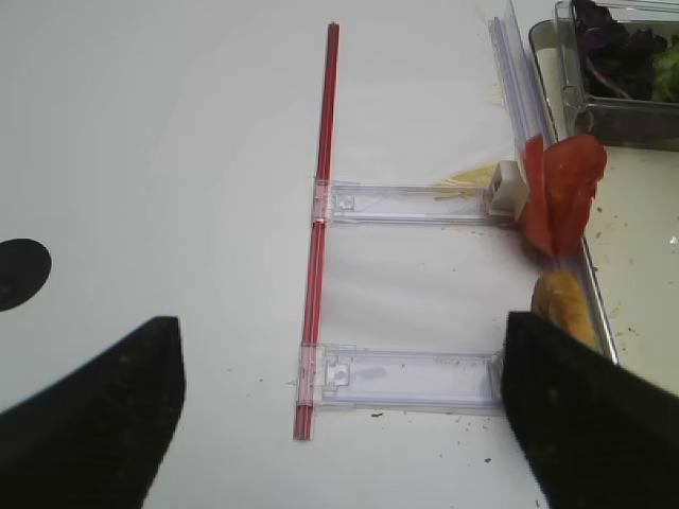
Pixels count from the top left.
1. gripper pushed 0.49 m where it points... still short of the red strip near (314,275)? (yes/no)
no
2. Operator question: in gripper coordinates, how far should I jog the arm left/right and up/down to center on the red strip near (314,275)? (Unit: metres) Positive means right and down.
[-0.016, 0.084]
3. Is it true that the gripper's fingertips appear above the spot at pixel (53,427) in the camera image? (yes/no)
yes
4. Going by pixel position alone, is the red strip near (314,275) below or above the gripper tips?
above
